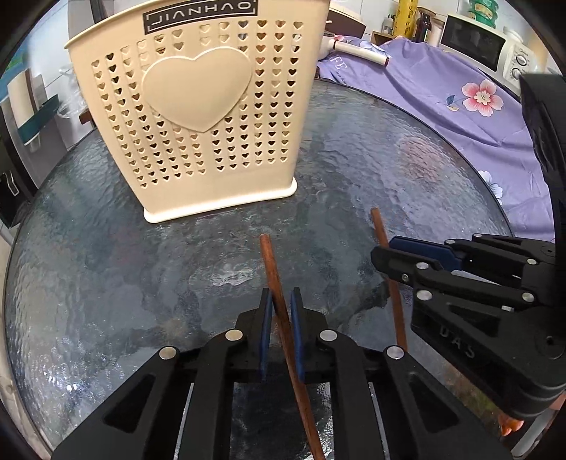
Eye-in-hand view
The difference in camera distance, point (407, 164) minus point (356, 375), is 17.5 cm.
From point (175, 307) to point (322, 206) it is 13.6 cm.
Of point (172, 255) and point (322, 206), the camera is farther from point (322, 206).
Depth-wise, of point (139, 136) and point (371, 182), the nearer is point (139, 136).
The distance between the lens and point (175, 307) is 12.3 cm.
